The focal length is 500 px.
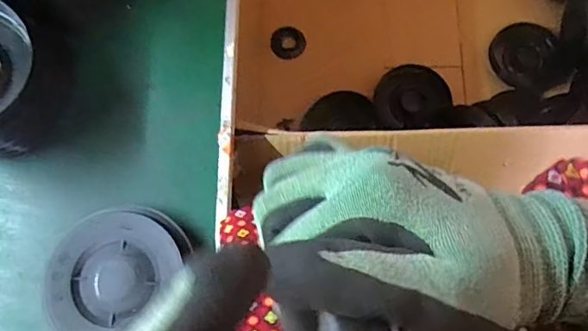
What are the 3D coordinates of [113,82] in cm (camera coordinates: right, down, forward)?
(-16.6, -7.6, 45.9)

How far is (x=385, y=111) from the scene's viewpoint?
81.6 cm

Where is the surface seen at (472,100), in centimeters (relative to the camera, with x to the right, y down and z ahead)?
(30.2, -11.0, 84.7)

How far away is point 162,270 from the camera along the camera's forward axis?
39.6 centimetres

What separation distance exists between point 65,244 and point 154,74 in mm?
170

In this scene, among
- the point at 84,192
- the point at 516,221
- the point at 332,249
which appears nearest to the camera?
the point at 332,249

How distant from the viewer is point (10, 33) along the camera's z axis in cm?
40.9

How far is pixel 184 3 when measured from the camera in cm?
48.5

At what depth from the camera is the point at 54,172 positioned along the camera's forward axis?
439mm

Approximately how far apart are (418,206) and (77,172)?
1.151 ft

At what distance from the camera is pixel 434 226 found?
176 mm

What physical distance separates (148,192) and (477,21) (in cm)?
70.8

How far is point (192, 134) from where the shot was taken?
0.449 m

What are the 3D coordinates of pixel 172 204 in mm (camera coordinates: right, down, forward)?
(-104, 33, 424)

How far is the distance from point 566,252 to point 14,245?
0.418 metres

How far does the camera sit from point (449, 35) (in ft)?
2.940

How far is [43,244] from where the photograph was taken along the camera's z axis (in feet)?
1.393

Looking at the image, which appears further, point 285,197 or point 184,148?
point 184,148

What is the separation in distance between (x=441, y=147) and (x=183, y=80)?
254mm

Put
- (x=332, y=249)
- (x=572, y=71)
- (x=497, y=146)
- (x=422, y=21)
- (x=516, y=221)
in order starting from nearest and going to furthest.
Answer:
(x=332, y=249), (x=516, y=221), (x=497, y=146), (x=572, y=71), (x=422, y=21)

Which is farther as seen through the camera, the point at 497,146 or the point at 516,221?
the point at 497,146

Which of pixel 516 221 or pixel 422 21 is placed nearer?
pixel 516 221

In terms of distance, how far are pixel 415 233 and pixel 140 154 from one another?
12.78 inches
